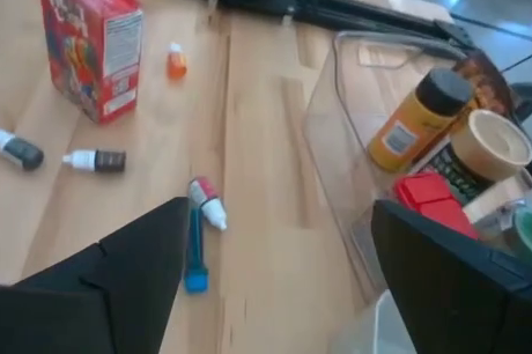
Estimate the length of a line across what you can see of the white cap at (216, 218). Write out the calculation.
Actual size ≈ 2.5 cm
Opposite edges: (209, 201), (222, 230)
Apparent size = √((222 − 209)² + (230 − 201)²) = 32 px
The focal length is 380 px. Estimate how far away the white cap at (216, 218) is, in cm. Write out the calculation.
Depth = focal length × actual size / apparent size = 380 × 2.5 / 32 = 29.7 cm
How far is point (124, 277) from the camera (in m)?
0.065
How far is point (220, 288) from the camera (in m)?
0.286
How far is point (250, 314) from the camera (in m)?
0.281
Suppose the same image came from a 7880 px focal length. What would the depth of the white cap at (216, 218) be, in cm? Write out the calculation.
Depth = focal length × actual size / apparent size = 7880 × 2.5 / 32 = 615.6 cm
